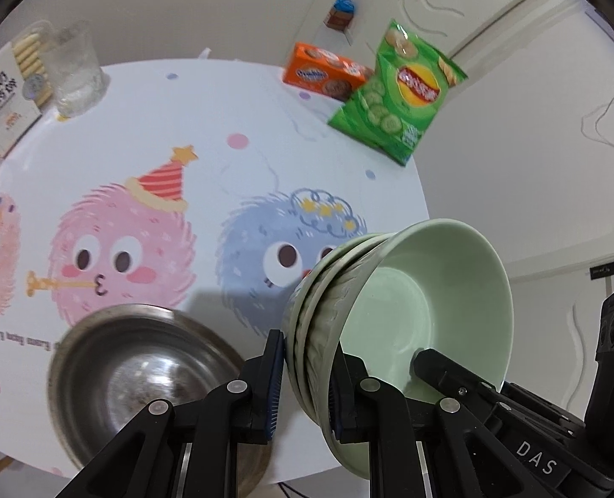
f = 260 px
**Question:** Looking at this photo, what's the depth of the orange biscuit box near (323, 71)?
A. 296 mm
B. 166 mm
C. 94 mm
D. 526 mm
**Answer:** A

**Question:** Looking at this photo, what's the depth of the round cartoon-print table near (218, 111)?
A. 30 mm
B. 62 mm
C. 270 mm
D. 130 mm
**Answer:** C

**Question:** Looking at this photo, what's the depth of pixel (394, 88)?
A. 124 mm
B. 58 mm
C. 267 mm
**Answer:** C

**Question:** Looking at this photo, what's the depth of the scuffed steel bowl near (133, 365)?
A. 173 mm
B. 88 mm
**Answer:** A

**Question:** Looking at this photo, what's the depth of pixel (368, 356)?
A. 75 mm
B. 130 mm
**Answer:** B

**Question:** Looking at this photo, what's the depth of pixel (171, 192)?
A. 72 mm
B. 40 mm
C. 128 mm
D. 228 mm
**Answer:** D

